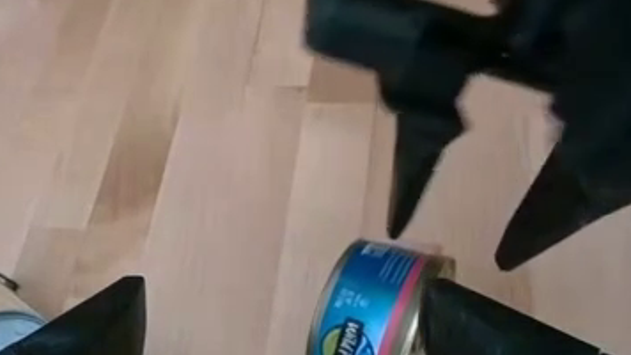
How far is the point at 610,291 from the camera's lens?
0.324m

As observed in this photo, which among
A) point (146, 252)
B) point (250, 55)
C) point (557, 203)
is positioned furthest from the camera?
point (250, 55)

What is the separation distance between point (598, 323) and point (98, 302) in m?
0.296

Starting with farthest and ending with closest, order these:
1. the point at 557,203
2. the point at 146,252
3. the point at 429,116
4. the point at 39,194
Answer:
the point at 39,194, the point at 146,252, the point at 557,203, the point at 429,116

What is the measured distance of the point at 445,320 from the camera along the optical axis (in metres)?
0.096

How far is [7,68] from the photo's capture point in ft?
1.557

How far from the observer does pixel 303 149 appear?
393 millimetres

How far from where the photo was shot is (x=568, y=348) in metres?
0.082

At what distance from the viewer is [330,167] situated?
1.256 ft

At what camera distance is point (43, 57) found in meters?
0.474

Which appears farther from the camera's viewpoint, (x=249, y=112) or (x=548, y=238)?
(x=249, y=112)

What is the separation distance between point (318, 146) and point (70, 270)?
18.9 centimetres

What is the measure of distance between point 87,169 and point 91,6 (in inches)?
6.89

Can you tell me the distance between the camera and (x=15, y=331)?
0.238 meters

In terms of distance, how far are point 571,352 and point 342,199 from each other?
29.0cm

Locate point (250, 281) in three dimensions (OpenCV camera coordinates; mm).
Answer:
(-41, 64, 350)

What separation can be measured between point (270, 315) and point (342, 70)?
0.185m

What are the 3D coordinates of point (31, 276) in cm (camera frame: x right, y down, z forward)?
(-19.7, 6.8, 37.0)

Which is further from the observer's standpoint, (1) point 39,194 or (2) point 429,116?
(1) point 39,194

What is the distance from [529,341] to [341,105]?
1.090ft

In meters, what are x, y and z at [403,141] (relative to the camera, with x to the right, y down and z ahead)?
(0.031, -0.013, 0.221)

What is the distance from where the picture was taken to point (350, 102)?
40.8 cm

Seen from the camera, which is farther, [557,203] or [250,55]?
[250,55]
